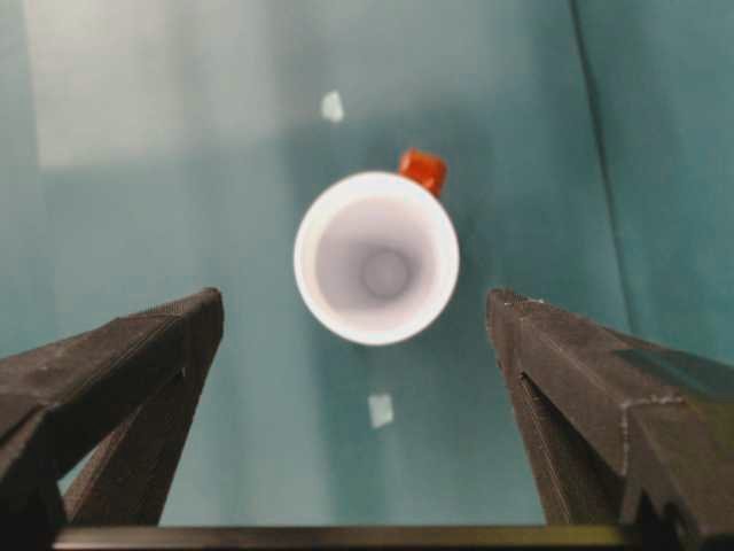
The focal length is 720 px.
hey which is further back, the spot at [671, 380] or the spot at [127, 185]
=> the spot at [127, 185]
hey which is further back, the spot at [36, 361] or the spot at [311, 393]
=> the spot at [311, 393]
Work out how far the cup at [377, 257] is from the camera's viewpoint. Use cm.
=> 41.6 cm
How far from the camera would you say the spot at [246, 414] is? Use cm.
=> 43.1 cm
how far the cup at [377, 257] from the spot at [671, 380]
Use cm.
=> 34.8 cm
